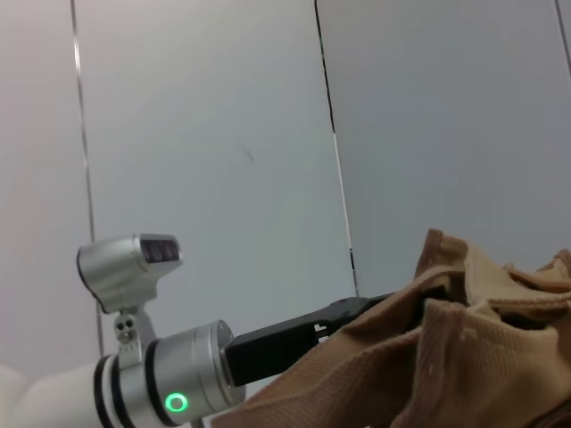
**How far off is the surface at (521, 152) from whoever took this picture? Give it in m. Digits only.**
0.645

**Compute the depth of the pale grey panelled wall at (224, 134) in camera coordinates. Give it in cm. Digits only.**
80.5

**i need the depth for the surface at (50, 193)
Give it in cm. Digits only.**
66.6

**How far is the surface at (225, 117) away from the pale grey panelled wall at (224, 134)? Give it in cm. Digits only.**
2.7

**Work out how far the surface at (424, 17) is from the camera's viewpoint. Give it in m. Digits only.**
0.760

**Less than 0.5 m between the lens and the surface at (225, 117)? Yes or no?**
No.

